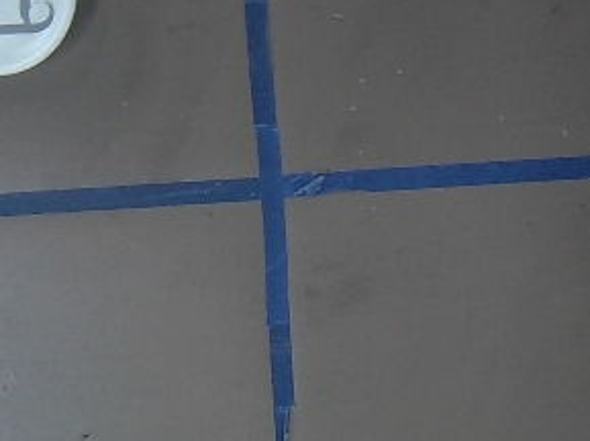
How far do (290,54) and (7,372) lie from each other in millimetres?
190

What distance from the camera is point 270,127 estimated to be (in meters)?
0.414

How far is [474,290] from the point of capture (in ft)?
1.399

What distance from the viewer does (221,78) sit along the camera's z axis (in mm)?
411

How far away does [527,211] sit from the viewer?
0.420 meters

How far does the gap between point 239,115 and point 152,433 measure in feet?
0.497

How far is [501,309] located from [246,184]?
128 mm

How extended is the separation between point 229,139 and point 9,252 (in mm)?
109

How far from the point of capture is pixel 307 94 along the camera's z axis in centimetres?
41.2

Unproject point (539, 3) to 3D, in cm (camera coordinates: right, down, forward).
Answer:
(10.3, -9.1, 40.6)

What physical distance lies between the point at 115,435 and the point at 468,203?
19.3 centimetres

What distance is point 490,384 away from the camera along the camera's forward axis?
0.434 m

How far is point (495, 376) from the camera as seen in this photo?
433 mm

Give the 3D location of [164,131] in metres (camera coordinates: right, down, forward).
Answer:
(-0.056, -0.037, 0.414)

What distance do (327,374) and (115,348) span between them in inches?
3.83

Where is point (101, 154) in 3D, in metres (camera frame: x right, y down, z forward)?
(-0.083, -0.028, 0.416)

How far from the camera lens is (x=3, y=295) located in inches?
16.71

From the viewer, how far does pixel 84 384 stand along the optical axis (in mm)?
432
